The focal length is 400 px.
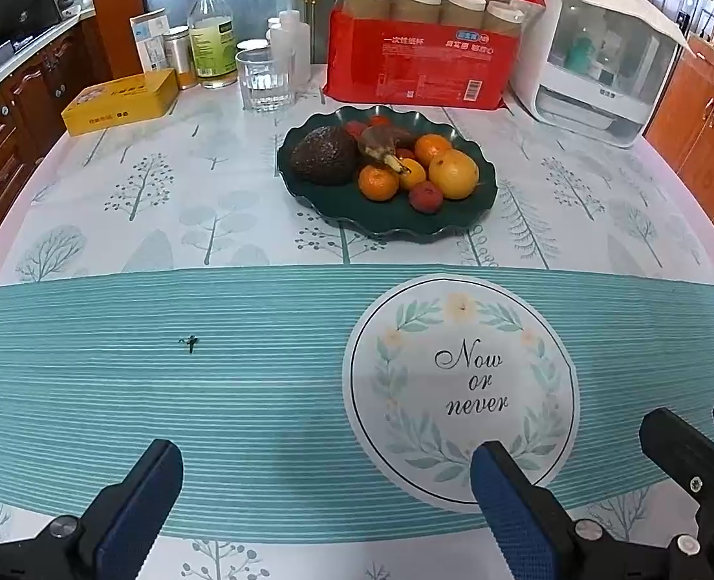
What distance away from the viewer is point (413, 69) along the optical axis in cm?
50.4

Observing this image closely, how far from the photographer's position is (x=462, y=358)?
308 millimetres

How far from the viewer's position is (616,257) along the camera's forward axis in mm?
407

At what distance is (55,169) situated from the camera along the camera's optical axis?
1.449ft

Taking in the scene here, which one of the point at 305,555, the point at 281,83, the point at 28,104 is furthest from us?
the point at 28,104

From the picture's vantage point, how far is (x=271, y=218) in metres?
0.39

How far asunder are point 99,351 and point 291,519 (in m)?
0.21

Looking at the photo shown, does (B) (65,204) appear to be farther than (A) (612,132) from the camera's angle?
No

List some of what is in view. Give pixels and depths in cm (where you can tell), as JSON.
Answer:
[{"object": "tiny dark stem", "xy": [191, 343], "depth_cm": 29.4}, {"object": "yellow tin", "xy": [121, 103], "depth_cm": 48.4}, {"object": "red lychee", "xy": [421, 197], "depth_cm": 38.2}, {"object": "drinking glass", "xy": [265, 79]}, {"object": "white countertop appliance", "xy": [602, 55], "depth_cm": 47.6}, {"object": "avocado", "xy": [324, 154], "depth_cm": 37.9}]

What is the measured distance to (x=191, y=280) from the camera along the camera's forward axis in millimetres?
333

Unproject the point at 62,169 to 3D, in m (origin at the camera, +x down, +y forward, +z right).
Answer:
(-0.191, 0.441, -0.415)

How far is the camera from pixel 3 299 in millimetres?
305

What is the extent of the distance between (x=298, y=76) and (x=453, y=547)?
2.110 feet

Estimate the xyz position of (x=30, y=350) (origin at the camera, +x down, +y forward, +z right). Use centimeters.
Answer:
(4.7, 27.5, -30.1)

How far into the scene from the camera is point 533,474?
0.25 metres

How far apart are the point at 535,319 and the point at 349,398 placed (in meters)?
0.19

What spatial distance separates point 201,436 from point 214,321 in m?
0.10

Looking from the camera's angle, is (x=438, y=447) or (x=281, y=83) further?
(x=281, y=83)
